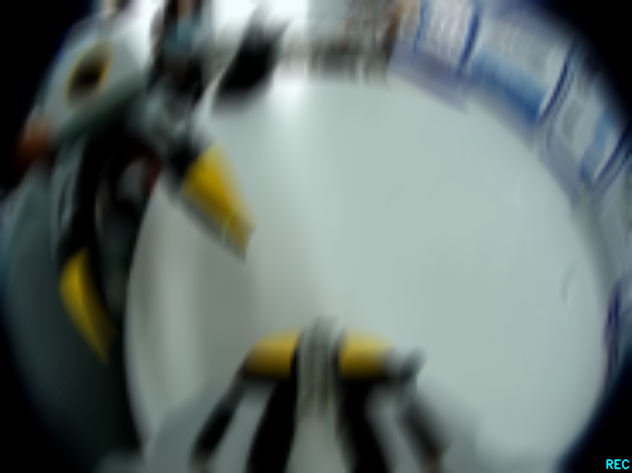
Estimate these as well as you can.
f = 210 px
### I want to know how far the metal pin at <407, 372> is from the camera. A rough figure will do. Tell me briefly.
Roughly 66 millimetres.

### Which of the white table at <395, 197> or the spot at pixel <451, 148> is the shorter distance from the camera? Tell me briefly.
Closer: the white table at <395, 197>

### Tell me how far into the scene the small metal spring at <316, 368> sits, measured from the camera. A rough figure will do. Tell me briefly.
That's 112 millimetres.

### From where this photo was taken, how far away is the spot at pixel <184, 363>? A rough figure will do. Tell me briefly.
That's 105 millimetres.

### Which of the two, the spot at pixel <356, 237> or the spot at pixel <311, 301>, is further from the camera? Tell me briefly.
The spot at pixel <356, 237> is more distant.

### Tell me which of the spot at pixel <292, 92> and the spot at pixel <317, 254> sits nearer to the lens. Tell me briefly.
The spot at pixel <317, 254> is closer.

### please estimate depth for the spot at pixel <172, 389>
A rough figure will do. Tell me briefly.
Close to 93 millimetres.

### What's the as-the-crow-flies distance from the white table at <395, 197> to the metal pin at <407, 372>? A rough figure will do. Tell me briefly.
That's roughly 156 millimetres.

